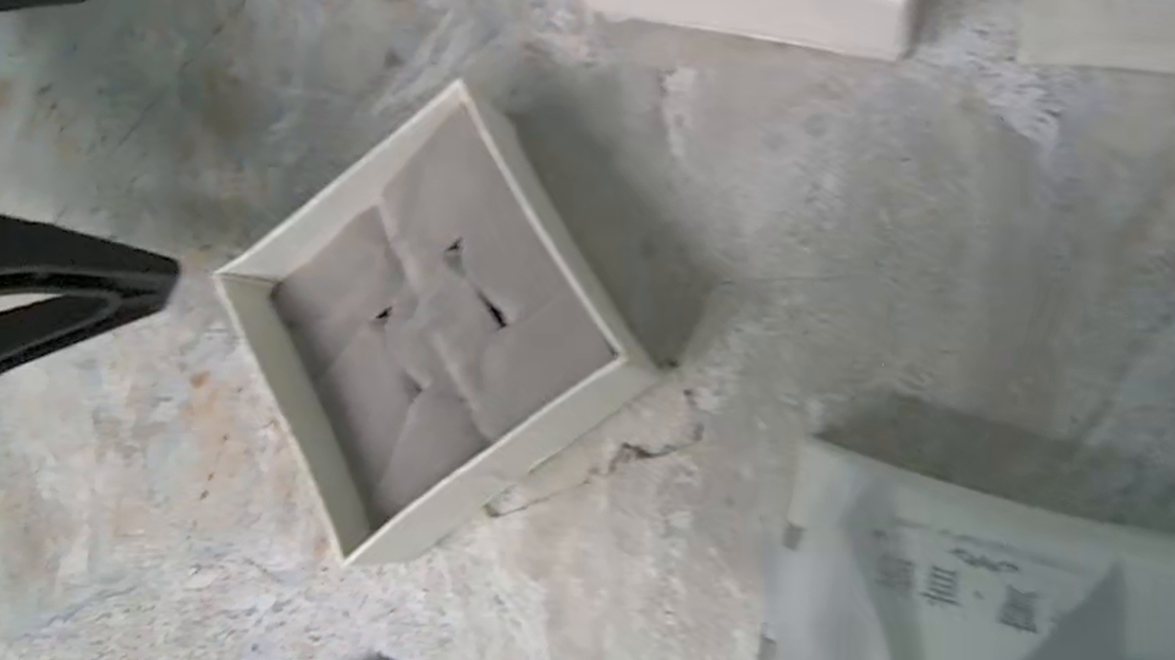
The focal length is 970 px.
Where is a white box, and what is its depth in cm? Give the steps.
Pixel: (366, 543)
Edge pixels: (287, 428), (563, 226)
Apparent span = √((563 − 287)² + (428 − 226)²) = 342 px
True span ≈ 7.5 cm
Depth = focal length × true span / apparent span = 970 × 7.5 / 342 = 21.3 cm
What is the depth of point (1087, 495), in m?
0.199
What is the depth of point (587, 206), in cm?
24.0
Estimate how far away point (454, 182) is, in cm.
22.5
